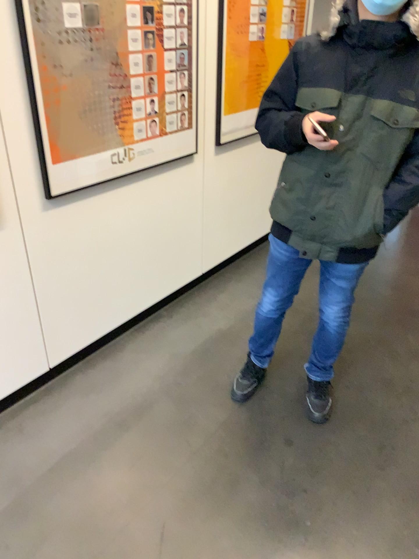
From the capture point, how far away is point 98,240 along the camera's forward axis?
2080 mm

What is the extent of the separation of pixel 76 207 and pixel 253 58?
140cm

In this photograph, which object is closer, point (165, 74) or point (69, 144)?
point (69, 144)

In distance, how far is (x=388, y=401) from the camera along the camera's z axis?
2.06 meters

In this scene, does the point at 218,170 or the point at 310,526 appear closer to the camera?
the point at 310,526

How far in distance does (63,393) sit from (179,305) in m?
0.86

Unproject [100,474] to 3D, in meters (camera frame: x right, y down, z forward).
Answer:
(-0.40, 0.74, 1.70)

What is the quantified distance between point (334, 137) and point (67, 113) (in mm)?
977

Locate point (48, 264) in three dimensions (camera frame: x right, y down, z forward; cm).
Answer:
(-66, -4, 189)

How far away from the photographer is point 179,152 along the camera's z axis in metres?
2.30

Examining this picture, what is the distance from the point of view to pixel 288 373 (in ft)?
7.21

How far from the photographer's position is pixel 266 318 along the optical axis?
1.87m

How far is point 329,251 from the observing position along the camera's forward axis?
156cm

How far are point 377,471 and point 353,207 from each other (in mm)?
1007

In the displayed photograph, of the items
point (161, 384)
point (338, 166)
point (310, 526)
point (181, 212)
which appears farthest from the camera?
point (181, 212)

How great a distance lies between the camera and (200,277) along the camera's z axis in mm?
2922

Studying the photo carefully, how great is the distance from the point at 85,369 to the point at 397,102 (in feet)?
5.59

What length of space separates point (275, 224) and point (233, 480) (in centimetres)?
94

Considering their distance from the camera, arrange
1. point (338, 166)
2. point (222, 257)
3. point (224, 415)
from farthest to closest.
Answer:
point (222, 257), point (224, 415), point (338, 166)

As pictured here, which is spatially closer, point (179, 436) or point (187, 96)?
point (179, 436)

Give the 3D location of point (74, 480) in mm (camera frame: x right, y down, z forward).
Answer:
(-488, 750, 1680)

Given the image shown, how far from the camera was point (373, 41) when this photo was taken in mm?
1334

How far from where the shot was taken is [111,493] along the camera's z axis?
5.36 ft
